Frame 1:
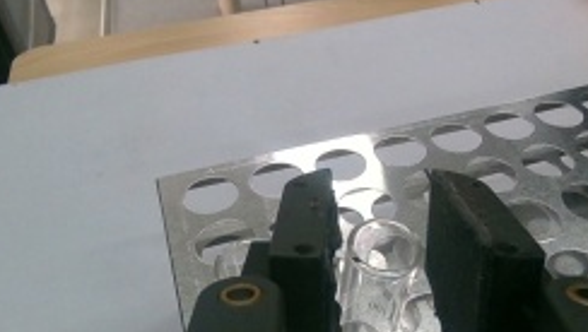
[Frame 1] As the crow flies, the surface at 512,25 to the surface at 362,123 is 18.5 centimeters.
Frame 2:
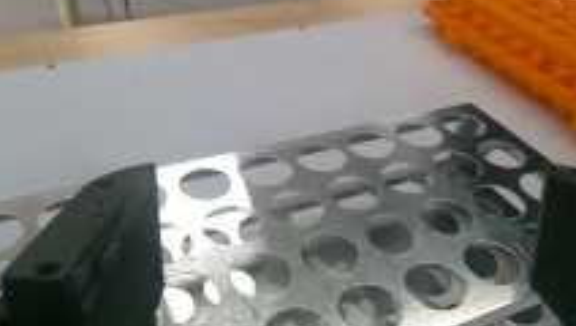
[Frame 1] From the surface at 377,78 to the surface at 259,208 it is 22.6 centimeters.
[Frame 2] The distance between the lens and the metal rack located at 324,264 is 17.9 centimeters.
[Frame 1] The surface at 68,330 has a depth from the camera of 22.8 centimeters.
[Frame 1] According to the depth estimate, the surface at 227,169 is 18.9 centimeters from the camera.
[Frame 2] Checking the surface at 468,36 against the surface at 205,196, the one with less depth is the surface at 205,196.
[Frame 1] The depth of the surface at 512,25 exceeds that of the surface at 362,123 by 9.2 centimeters.
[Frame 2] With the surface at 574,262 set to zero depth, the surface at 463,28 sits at 37.6 centimeters.
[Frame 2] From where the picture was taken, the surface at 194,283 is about 16.9 centimeters away.
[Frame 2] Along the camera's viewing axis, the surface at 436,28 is 51.0 centimeters out.
